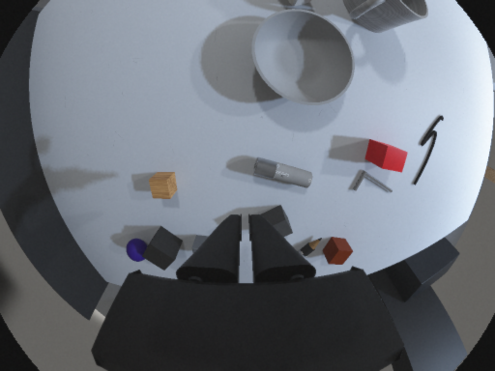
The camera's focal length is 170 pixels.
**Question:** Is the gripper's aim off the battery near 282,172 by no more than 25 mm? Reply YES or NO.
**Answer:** NO

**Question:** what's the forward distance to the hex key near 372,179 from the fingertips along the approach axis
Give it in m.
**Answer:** 0.102 m

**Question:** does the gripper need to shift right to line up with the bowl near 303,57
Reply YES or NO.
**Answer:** YES

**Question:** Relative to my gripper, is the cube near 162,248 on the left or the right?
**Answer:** left

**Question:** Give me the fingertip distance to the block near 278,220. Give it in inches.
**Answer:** 4.2 in

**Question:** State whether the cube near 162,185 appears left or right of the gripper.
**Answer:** left

